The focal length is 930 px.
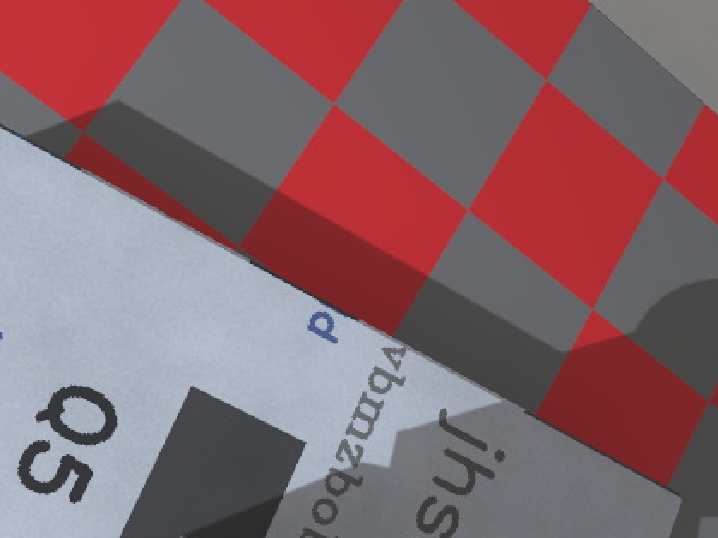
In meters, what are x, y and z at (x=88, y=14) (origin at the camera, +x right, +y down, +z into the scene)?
(-0.064, -0.060, 0.218)

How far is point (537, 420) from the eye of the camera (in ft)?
0.72

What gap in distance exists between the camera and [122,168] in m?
0.22

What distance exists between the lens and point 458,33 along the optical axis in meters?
0.26

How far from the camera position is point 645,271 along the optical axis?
0.27 meters

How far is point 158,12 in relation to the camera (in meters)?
0.23

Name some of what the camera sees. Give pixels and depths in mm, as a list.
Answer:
- book (117, 442): 181 mm

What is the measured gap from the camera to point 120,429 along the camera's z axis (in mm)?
182

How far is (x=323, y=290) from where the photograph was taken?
0.766ft

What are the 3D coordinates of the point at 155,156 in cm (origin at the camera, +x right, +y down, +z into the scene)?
(-4.9, -2.7, 22.0)

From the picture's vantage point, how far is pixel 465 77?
258 mm
